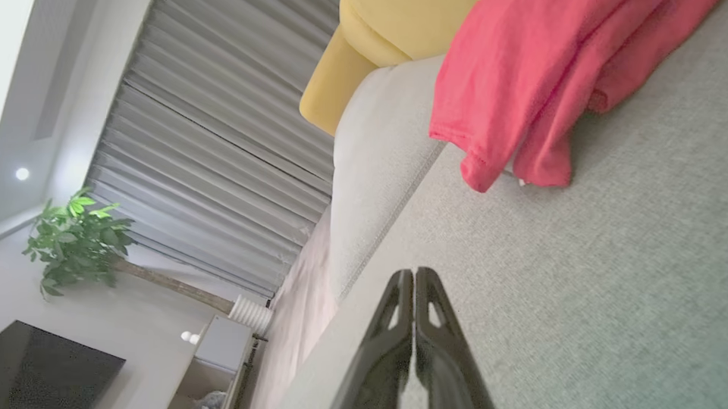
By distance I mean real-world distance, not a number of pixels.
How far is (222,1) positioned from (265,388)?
313.7 centimetres

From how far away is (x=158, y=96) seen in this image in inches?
145.05

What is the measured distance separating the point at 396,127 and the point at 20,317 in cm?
320.3

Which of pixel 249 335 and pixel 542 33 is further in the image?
pixel 249 335

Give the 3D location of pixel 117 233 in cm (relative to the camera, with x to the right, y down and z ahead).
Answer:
(-195.6, 24.4, 319.5)

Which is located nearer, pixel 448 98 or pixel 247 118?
pixel 448 98

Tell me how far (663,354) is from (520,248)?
96mm

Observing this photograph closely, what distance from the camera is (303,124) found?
12.444ft

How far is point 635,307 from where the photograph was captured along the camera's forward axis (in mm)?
134

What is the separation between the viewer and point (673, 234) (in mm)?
135

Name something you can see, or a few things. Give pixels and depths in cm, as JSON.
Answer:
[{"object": "dark screen", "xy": [8, 403], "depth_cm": 207.2}, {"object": "plant", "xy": [76, 240], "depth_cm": 301.6}]

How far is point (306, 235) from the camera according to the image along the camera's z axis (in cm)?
412.4

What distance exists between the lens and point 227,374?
2717 mm

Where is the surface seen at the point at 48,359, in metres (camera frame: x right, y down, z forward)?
(-1.994, 0.979, 2.428)

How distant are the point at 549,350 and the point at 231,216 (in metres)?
4.143

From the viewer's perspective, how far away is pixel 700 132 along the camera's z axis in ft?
0.480

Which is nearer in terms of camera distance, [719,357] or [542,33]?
[719,357]

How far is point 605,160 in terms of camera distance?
7.25 inches
